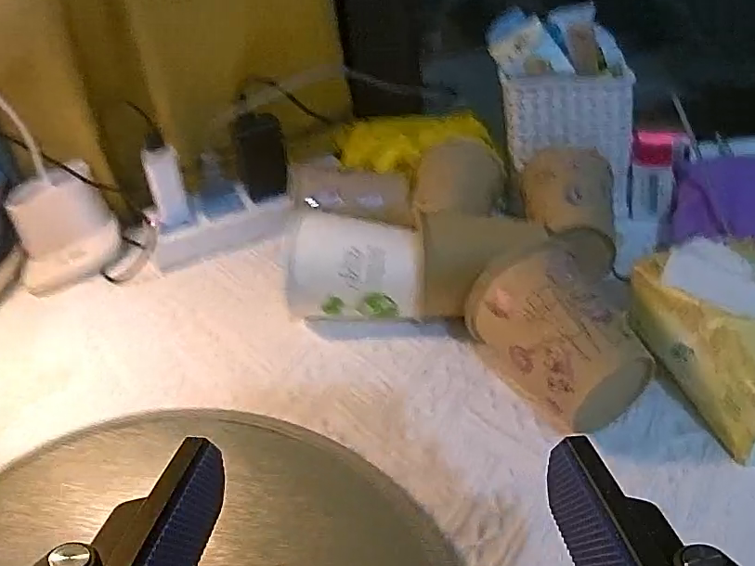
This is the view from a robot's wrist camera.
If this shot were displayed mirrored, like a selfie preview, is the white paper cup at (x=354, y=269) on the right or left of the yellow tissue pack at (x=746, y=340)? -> right
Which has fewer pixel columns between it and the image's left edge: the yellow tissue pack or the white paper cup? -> the white paper cup
